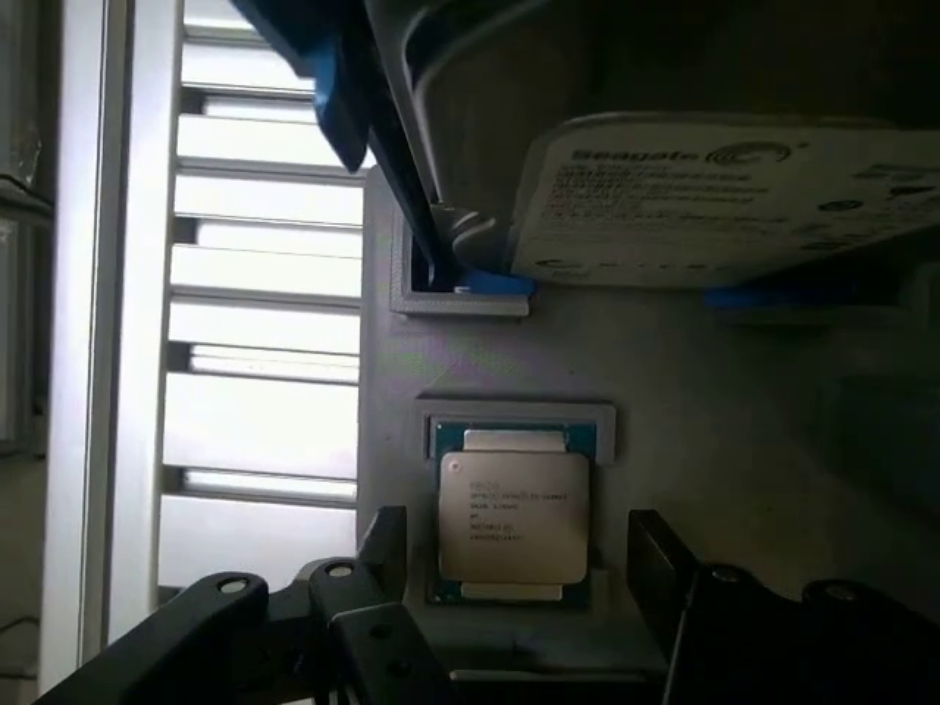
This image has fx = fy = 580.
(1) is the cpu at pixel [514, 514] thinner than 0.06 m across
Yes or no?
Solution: yes
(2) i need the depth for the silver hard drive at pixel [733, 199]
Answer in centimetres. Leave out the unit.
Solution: 7.6
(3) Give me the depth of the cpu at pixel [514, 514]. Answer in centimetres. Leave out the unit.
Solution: 16.2
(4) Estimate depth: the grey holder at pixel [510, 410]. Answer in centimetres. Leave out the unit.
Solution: 16.5
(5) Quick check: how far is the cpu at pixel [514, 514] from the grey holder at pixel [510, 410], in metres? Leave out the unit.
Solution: 0.029
